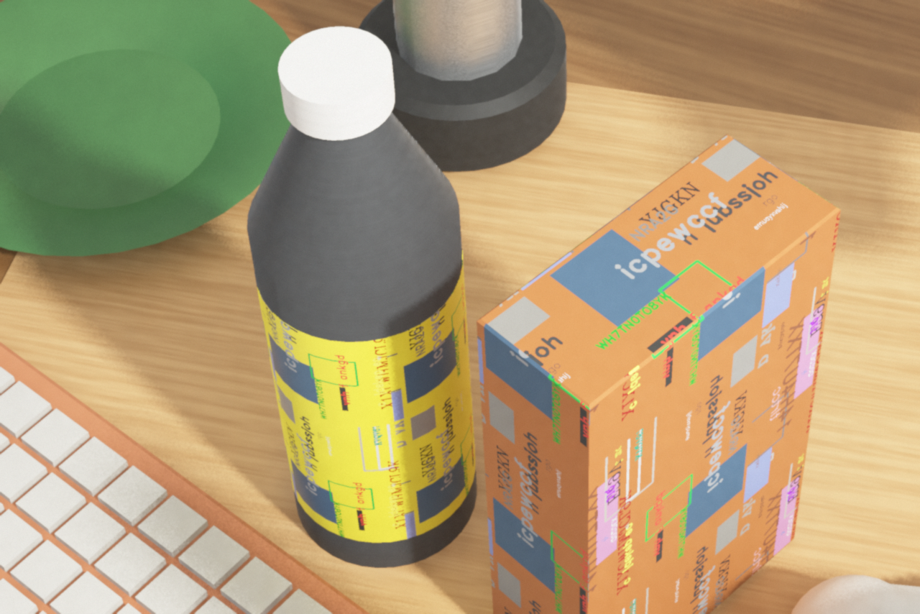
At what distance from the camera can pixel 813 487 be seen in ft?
2.258

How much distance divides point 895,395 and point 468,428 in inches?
6.22

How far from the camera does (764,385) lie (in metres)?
0.586

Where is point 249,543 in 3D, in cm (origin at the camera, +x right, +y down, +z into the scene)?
(-6.8, 7.6, 66.7)

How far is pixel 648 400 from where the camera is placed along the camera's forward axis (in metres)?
0.537

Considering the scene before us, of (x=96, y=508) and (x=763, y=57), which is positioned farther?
(x=763, y=57)

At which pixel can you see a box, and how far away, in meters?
(658, 396), 0.540 meters

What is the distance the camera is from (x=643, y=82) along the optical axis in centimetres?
81.9

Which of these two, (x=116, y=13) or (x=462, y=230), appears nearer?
(x=462, y=230)

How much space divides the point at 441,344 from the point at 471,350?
0.128 metres

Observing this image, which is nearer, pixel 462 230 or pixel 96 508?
pixel 96 508

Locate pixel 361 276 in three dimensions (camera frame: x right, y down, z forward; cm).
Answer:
(-2.7, -0.8, 57.0)

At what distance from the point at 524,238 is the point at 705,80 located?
0.110 m

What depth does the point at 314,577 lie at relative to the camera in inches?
25.87

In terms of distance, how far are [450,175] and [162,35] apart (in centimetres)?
14.0

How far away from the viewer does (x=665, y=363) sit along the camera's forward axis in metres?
0.531

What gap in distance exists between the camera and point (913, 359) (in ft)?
2.368

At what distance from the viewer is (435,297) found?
0.588 metres
